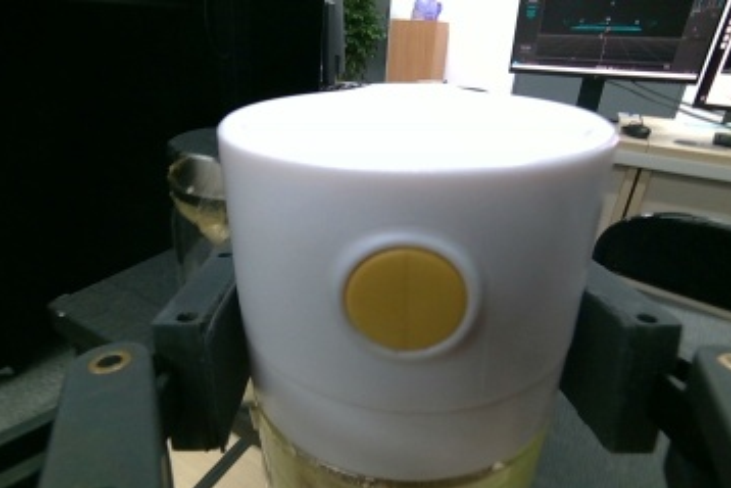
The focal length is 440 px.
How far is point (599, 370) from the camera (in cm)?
7.5
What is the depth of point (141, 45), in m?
1.26
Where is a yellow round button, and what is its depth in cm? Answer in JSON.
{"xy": [407, 299], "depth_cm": 5.6}
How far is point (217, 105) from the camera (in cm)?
152.7
